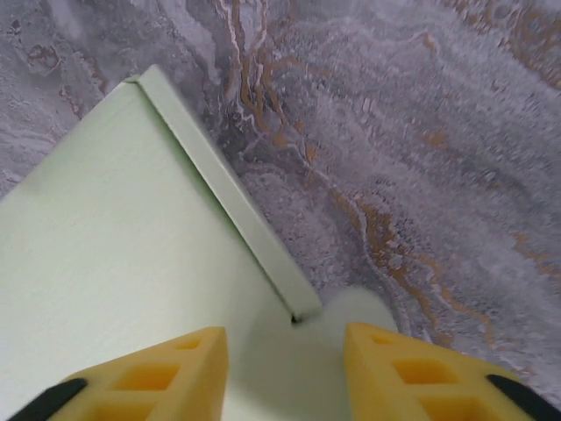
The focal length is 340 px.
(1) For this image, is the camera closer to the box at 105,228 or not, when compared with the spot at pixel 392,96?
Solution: Yep
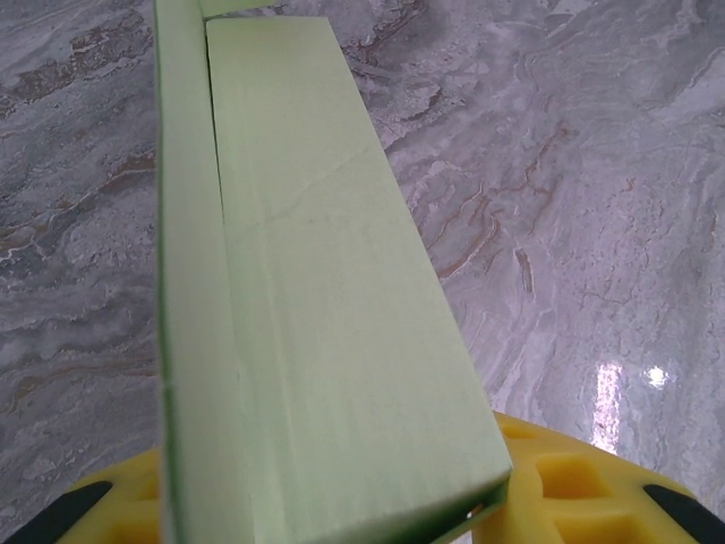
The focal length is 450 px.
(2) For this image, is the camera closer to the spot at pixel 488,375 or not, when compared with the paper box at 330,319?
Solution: Nope
